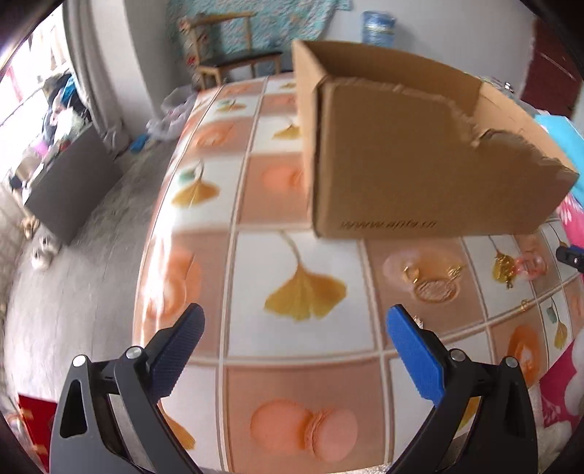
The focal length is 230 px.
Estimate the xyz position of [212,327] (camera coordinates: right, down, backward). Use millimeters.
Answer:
(-52, 52, -132)

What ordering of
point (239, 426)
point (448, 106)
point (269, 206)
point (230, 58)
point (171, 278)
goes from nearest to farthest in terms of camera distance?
point (448, 106) < point (239, 426) < point (171, 278) < point (269, 206) < point (230, 58)

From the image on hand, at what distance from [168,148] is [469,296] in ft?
4.544

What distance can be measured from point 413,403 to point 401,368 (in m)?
0.027

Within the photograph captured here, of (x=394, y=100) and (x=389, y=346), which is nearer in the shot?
(x=394, y=100)

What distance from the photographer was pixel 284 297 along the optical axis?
14.3 centimetres

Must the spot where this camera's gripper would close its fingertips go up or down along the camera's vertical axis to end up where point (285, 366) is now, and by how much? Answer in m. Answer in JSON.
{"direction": "down", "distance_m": 0.036}

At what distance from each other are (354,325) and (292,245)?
0.071 m

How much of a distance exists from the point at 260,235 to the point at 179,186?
0.112 meters

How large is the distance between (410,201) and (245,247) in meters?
0.118

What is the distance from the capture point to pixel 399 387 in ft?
0.353

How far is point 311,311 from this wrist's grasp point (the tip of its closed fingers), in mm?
15

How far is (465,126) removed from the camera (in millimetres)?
73

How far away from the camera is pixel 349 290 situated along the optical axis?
0.144m

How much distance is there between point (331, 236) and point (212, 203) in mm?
107

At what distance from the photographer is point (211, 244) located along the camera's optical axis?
16.5 centimetres

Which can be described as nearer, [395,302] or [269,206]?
[395,302]

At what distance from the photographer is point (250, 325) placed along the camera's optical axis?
0.436ft

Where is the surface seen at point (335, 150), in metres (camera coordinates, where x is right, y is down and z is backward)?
(0.020, -0.044, -0.097)

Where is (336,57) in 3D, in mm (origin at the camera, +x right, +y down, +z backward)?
(53, -230, -200)

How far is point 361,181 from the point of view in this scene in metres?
0.114

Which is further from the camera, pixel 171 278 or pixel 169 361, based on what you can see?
pixel 171 278

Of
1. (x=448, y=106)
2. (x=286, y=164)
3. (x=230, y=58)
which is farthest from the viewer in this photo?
(x=230, y=58)

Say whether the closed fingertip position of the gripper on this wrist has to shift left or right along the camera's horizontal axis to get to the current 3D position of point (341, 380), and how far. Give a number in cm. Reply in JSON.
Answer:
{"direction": "right", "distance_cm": 2.9}

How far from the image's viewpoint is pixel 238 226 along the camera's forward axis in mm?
173

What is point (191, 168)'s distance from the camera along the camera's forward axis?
0.217 meters

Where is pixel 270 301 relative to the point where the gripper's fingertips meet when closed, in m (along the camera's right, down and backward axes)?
(-0.014, 0.001, -0.011)
